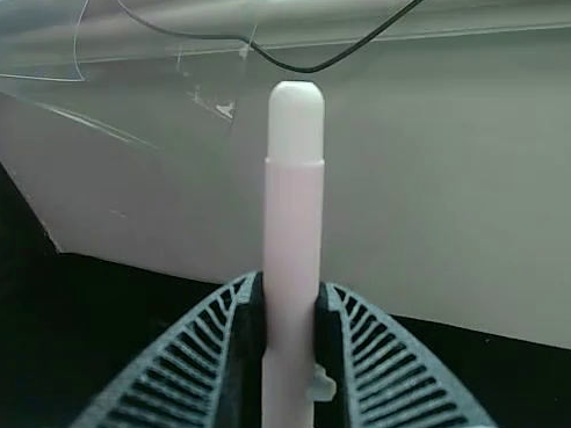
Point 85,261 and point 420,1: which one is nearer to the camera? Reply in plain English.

Point 420,1.

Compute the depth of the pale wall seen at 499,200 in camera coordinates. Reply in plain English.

12.4 inches.

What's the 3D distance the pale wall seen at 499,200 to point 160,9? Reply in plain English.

About 9.0 inches.

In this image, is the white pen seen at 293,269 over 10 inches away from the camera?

No

